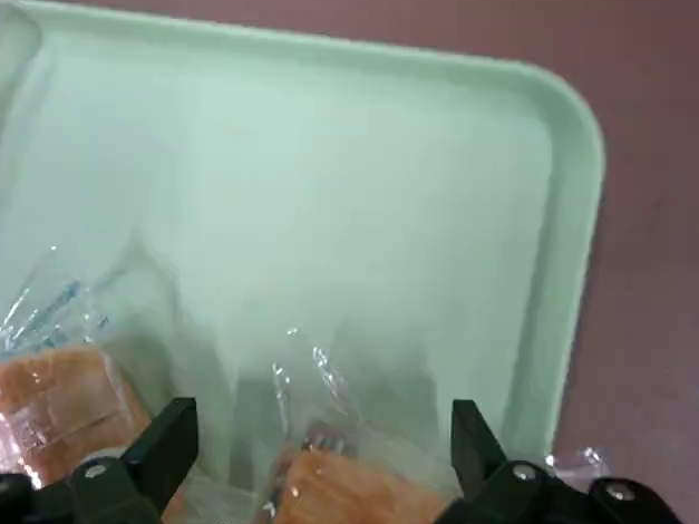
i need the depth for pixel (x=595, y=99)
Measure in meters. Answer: Approximately 0.151 m.
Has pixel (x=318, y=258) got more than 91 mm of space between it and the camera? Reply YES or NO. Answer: YES
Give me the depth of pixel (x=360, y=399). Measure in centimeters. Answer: It's roughly 15.7 cm from the lens.
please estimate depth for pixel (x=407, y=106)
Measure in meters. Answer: 0.158 m or so.
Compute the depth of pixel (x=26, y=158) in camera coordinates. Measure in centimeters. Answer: Estimated at 17.4 cm.
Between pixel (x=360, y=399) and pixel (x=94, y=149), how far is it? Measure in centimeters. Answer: Approximately 14.2 cm.
